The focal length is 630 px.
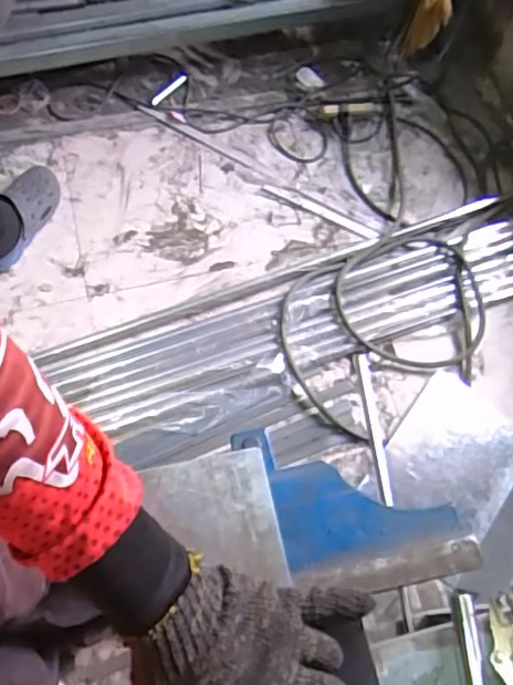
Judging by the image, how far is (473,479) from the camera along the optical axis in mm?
1288

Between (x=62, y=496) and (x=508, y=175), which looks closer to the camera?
(x=62, y=496)

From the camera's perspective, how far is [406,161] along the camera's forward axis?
1586mm

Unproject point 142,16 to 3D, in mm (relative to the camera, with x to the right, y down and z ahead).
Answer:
(-283, -807, 1528)

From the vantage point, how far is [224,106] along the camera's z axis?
164.6 cm

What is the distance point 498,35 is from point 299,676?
1.672m

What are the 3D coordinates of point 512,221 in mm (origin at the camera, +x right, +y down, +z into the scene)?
(597, -282, 1483)

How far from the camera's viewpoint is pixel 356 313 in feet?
4.553

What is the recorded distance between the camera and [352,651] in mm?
530

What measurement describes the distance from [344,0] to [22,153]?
913 millimetres

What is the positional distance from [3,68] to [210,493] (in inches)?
57.89

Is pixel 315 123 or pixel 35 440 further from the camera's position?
pixel 315 123

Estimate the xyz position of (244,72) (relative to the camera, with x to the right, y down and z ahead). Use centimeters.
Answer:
(-3.2, -74.0, 170.6)

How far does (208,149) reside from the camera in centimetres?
159.0

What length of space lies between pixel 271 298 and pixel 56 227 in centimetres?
55.4

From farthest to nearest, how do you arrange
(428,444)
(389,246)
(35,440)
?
(389,246), (428,444), (35,440)

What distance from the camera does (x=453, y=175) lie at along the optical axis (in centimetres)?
157.6

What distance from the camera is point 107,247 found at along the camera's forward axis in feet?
4.882

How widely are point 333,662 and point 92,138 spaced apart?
1458 mm

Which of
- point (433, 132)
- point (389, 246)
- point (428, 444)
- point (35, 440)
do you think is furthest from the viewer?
point (433, 132)

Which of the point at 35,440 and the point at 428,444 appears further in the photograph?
the point at 428,444

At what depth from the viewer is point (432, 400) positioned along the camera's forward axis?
135.3cm

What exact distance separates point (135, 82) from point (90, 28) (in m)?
0.203
